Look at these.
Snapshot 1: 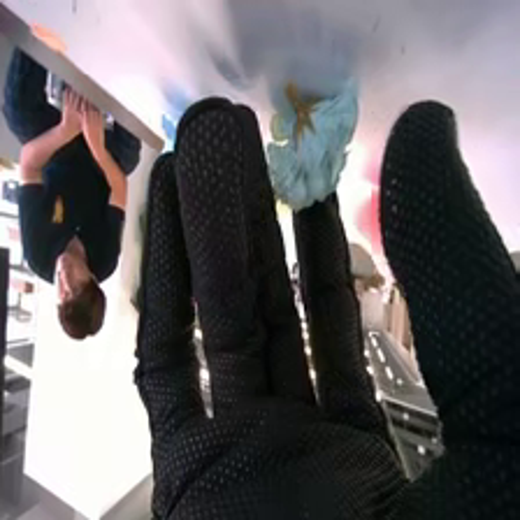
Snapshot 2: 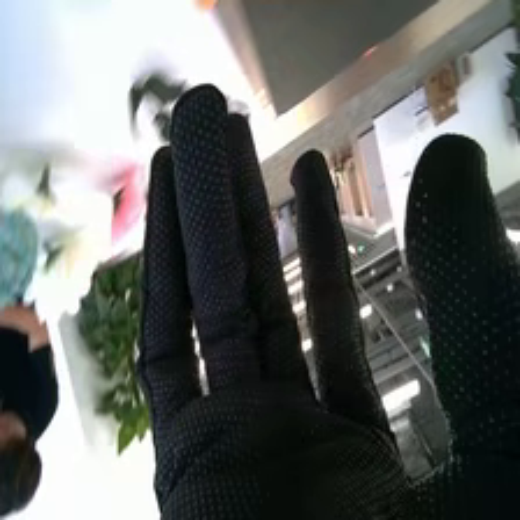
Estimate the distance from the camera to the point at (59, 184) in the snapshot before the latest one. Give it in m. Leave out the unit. 1.33
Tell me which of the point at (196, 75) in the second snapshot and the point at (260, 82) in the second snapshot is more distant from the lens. point at (260, 82) in the second snapshot
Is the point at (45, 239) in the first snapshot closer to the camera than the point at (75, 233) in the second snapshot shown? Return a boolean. false
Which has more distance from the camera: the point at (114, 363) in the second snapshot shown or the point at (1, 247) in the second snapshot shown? point at (114, 363) in the second snapshot shown
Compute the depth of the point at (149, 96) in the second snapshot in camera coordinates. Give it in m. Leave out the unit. 0.17
